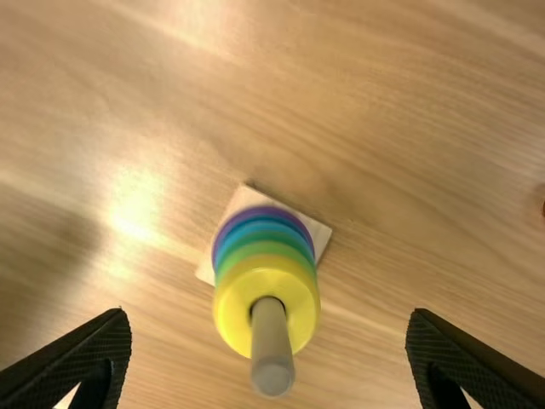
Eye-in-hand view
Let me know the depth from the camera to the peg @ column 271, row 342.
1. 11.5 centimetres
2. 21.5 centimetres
1

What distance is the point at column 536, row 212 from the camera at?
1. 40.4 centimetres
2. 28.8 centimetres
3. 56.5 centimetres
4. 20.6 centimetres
2

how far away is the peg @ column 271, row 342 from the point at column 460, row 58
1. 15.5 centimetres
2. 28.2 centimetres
2

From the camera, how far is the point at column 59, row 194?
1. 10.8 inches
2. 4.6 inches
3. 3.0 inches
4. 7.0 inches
1

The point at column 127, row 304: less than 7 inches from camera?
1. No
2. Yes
1

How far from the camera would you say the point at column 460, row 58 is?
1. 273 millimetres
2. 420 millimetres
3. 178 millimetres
1

